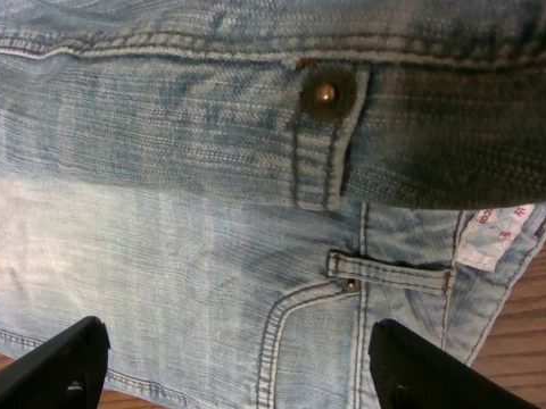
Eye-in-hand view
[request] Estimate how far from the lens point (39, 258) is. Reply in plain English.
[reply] Roughly 24.4cm.
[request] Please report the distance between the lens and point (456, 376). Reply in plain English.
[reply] Estimated at 6.6cm.
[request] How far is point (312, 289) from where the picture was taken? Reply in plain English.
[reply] I'd estimate 19.5cm.
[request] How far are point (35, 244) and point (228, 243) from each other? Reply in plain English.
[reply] approx 14.6cm
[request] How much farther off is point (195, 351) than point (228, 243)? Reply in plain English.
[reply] Roughly 3.2cm.
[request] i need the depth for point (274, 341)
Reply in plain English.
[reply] Close to 21.3cm.
